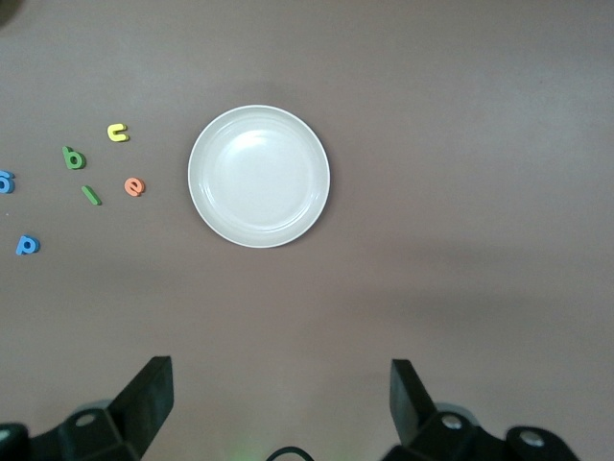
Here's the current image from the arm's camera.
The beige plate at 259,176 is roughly 20.0 cm across.
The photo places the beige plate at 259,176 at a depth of 53.9 cm.
